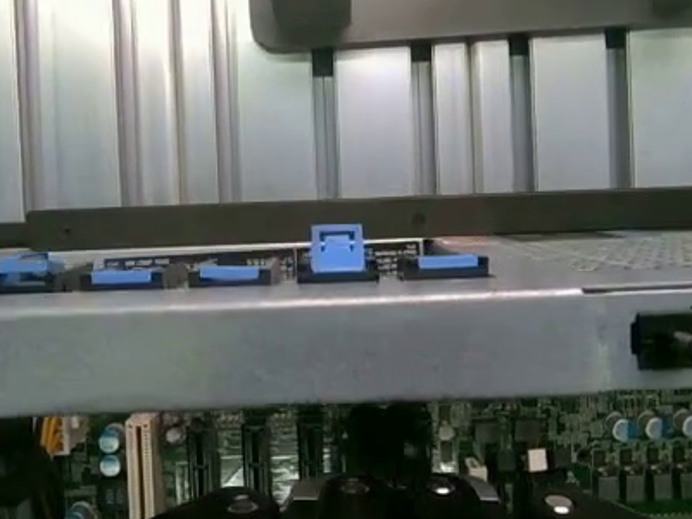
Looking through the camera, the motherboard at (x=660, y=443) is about 26.1 centimeters away.
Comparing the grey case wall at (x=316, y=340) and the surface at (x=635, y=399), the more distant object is the surface at (x=635, y=399).
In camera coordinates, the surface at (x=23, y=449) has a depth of 21.7 centimeters.
